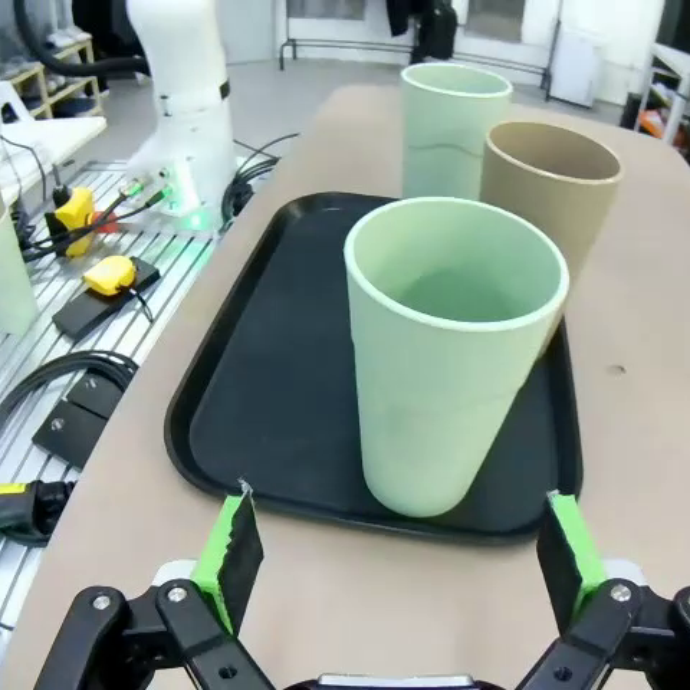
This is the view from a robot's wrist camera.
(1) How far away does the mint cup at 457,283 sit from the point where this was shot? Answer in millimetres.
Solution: 250 mm
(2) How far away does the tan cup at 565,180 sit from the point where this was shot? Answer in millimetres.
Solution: 249 mm
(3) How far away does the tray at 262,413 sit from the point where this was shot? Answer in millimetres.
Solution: 326 mm
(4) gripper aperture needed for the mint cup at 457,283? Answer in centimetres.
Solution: 7.6 cm
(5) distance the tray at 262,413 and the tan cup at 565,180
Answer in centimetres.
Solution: 22.8 cm
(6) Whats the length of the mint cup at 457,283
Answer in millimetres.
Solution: 136 mm
